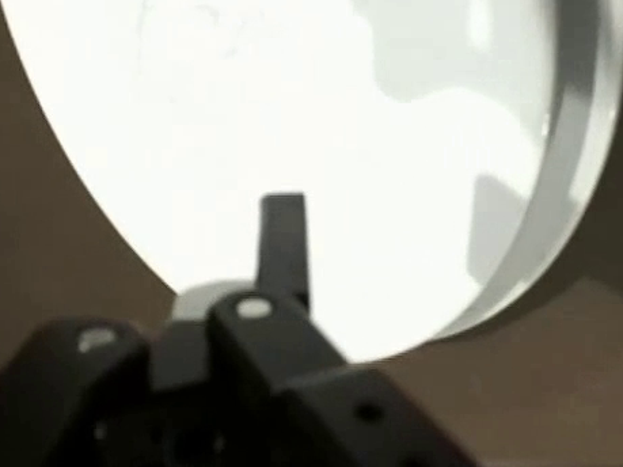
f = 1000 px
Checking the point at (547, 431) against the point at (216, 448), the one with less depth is the point at (216, 448).
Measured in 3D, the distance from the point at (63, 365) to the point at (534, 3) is 10 centimeters.
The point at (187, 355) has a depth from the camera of 12 centimeters.
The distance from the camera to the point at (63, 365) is 11 centimeters.
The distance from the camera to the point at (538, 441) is 24 centimeters.
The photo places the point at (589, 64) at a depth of 16 centimeters.
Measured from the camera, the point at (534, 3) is 16 centimeters away.
